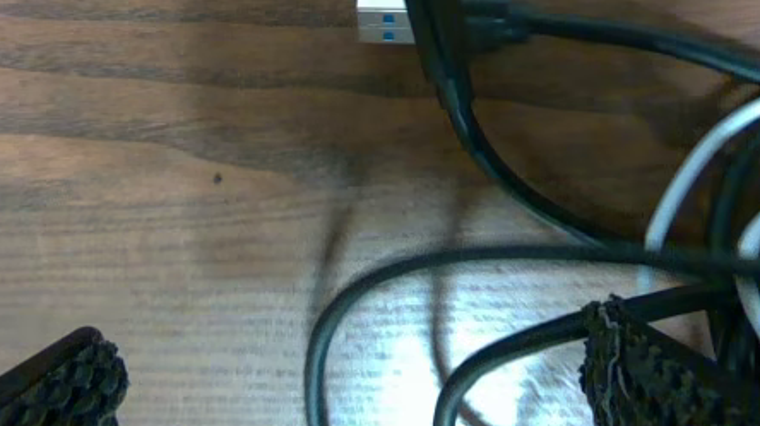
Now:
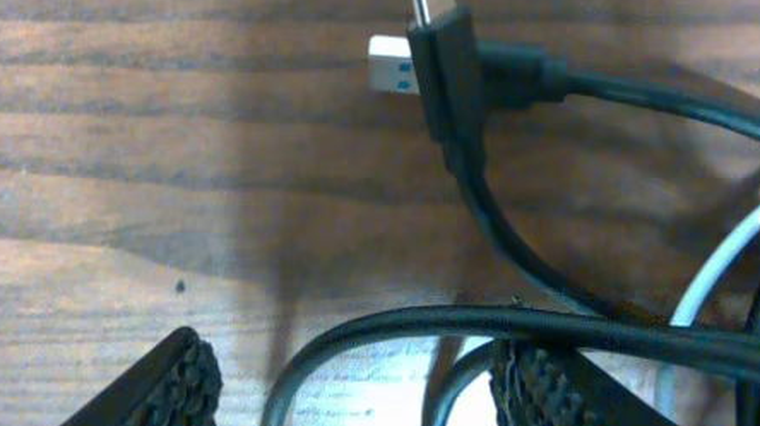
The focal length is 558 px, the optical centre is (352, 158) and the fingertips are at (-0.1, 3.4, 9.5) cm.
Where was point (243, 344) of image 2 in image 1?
[278, 230]
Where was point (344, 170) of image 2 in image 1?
[368, 68]
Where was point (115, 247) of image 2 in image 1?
[158, 142]
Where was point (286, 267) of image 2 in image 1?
[315, 158]
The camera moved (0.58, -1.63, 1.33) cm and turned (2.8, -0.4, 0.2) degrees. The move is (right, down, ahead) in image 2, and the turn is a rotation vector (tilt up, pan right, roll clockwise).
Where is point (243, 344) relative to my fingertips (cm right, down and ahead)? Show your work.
In image 1: (278, 230)
Lens distortion: small
Corrected for the turn = (278, 230) rotated by (-2.8, 0.4, -0.2) degrees = (282, 258)
Parallax in y = 258 - 344 = -86 px
Pixels from centre = 258 - 158 = 100 px
Depth = (focal length * move down - pixels from centre * move ahead) / parallax = (558 * (-1.63) - 100 * 1.33) / (-86) = (-909.54 - 133) / (-86) = -1042.54 / (-86) = 12.1 cm
Right of the camera = (x - centre x) * depth / focal length = (243 - 352) * 12.1 / 558 = -2.4 cm
Down from the camera = (y - centre y) * depth / focal length = (344 - 158) * 12.1 / 558 = 4.0 cm
From the fingertips = (right, down, depth) - fingertips = (-2.4, 4.0, 12.1) - (-0.1, 3.4, 9.5) = (-2.3, 0.6, 2.6) cm
Is that point where the fingertips would close? no
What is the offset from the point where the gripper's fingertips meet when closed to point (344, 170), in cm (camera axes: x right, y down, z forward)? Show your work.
In image 1: (368, 68)
Lens distortion: small
Corrected for the turn = (368, 68) rotated by (-2.8, 0.4, -0.2) degrees = (372, 96)
Parallax in y = 96 - 170 = -74 px
Pixels from centre = 96 - 158 = -62 px
Depth = (focal length * move down - pixels from centre * move ahead) / parallax = (558 * (-1.63) - (-62) * 1.33) / (-74) = (-909.54 - (-82.46)) / (-74) = -827.08 / (-74) = 11.2 cm
Right of the camera = (x - centre x) * depth / focal length = (344 - 352) * 11.2 / 558 = -0.2 cm
Down from the camera = (y - centre y) * depth / focal length = (170 - 158) * 11.2 / 558 = 0.2 cm
From the fingertips = (right, down, depth) - fingertips = (-0.2, 0.2, 11.2) - (-0.1, 3.4, 9.5) = (-0.1, -3.2, 1.7) cm
Is that point where the fingertips would close? no
